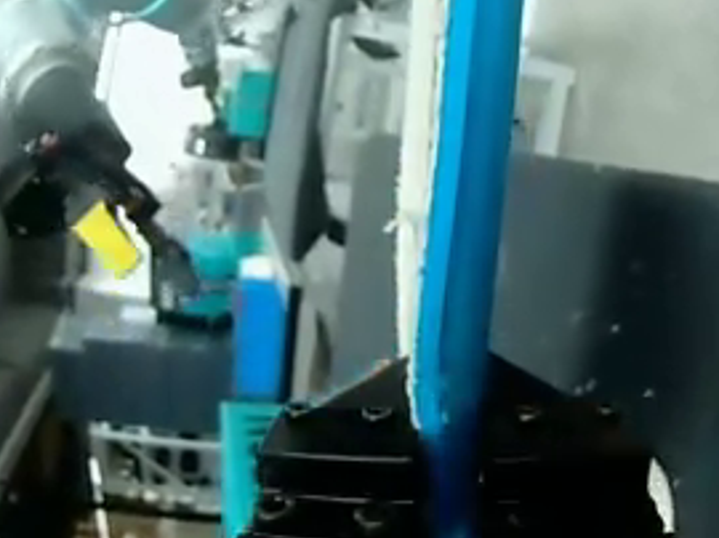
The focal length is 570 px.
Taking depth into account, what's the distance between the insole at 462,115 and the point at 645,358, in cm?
20.8 cm.
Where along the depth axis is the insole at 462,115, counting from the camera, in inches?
2.7 in.
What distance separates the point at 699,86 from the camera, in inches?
39.4 in.
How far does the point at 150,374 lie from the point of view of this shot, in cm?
205.0 cm.
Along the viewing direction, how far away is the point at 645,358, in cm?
23.0 cm.
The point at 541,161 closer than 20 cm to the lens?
No.
